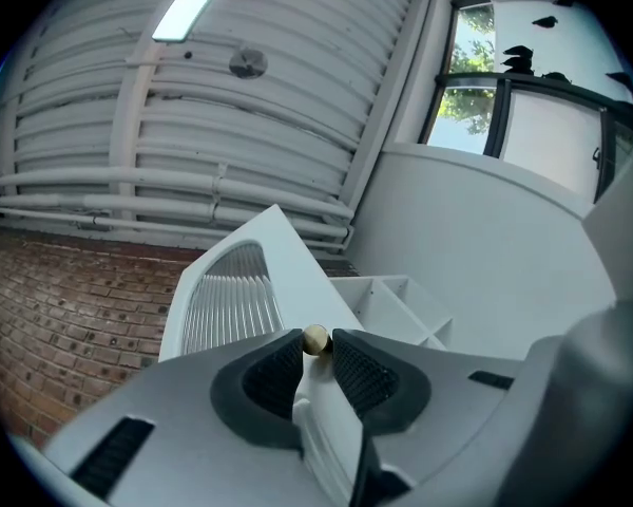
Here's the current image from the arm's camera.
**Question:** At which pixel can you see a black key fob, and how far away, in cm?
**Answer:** not visible

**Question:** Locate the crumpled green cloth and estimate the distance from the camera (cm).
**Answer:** not in the image

